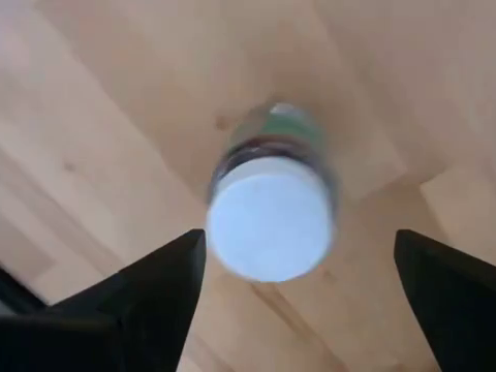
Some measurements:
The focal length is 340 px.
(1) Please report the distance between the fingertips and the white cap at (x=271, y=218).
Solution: 0.026 m.
